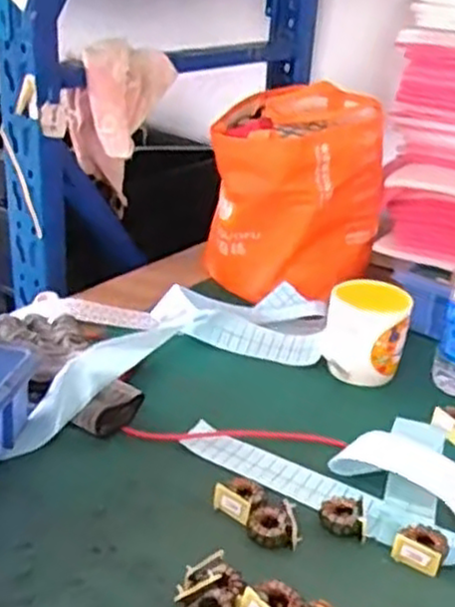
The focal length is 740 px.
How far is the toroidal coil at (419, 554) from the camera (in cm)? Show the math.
Edges: (394, 536), (444, 558)
Real size ≈ 4.3 cm
Size in pixels = √((444 - 394)² + (558 - 536)²) = 55 px
Depth = focal length × real size / size in pixels = 740 × 4.3 / 55 = 57.9 cm
